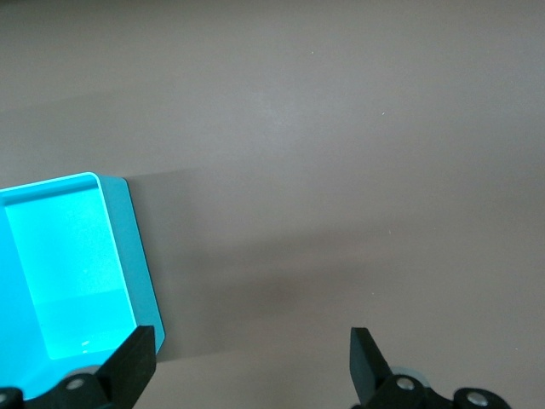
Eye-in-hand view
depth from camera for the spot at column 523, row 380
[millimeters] I'd estimate 592 millimeters.
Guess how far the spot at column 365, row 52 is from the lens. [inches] The camera is 20.7 inches from the spot at column 365, row 52.
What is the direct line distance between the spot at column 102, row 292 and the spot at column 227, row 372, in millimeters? About 268 millimeters apart.
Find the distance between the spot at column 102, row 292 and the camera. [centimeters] I'd say 58.5 centimeters.
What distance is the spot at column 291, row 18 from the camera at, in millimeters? 521 millimeters or so.
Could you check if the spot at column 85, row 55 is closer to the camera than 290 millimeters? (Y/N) N
